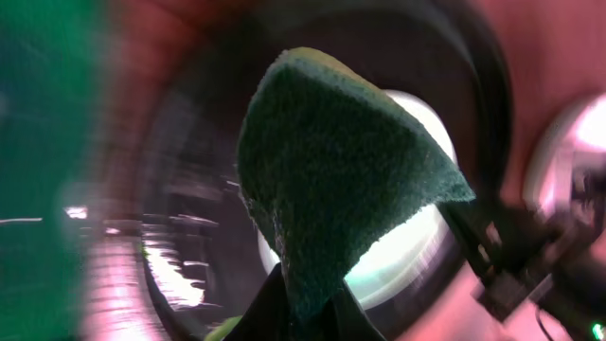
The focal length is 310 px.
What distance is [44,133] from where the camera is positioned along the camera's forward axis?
160mm

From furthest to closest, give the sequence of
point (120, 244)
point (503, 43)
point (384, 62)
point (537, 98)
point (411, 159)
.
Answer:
point (537, 98) > point (503, 43) > point (384, 62) > point (120, 244) > point (411, 159)

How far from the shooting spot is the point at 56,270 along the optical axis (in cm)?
18.1

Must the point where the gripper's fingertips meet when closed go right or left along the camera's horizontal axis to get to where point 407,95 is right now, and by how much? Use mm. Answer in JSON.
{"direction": "right", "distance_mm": 86}

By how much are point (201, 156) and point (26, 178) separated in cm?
9.0

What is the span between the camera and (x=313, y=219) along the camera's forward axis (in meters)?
0.077

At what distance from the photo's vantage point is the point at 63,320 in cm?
19.2

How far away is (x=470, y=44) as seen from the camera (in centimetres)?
26.5

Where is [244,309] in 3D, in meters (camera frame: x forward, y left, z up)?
(0.249, 0.049, -0.112)

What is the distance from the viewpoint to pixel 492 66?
287mm

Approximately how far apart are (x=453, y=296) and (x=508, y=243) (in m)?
0.169

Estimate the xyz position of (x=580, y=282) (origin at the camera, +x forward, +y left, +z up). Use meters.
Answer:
(0.214, -0.194, -0.079)

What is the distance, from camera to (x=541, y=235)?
23.7 centimetres

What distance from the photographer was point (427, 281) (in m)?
0.349

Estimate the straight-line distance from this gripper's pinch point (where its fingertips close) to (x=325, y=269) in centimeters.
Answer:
2.4

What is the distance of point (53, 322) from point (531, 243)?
337mm

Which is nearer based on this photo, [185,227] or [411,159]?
[411,159]

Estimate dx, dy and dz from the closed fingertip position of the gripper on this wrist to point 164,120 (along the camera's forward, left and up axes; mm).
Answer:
(86, 82, 63)

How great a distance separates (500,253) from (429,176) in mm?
219

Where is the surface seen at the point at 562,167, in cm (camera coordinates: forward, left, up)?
(37.8, -32.1, 0.5)

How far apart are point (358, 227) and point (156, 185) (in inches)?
6.08

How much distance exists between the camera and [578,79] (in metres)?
0.362

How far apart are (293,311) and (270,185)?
0.032 metres

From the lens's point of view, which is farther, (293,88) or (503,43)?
(503,43)

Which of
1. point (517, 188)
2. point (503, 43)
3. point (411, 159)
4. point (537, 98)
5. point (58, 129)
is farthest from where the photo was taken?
point (517, 188)

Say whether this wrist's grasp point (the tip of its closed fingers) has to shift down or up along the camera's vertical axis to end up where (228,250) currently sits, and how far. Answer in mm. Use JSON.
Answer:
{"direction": "down", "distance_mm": 25}

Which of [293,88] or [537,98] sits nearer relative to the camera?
[293,88]
